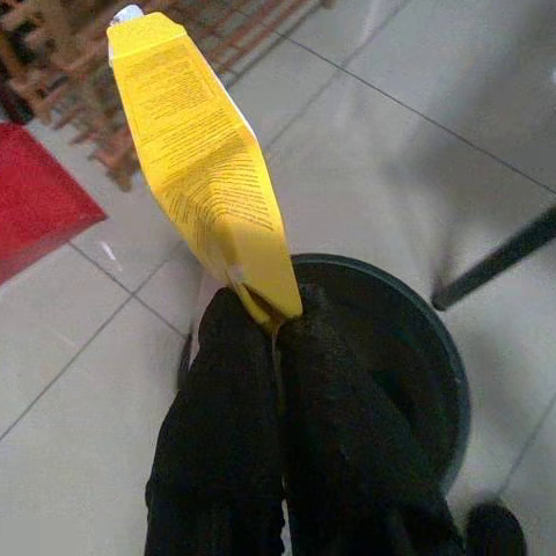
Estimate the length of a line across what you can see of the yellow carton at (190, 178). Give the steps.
Actual size: about 3.2 cm
Edge pixels: (154, 197), (258, 145)
Apparent size = sqrt((258 - 154)^2 + (197 - 145)^2) = 116 px
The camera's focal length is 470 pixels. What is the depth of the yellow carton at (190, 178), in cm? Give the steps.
Distance = focal length * actual size / apparent size = 470 * 3.2 / 116 = 13.0 cm
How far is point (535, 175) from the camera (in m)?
0.749
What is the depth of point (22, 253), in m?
0.689
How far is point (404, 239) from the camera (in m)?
0.711
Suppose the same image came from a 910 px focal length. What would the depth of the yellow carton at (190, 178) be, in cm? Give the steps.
Distance = focal length * actual size / apparent size = 910 * 3.2 / 116 = 25.1 cm
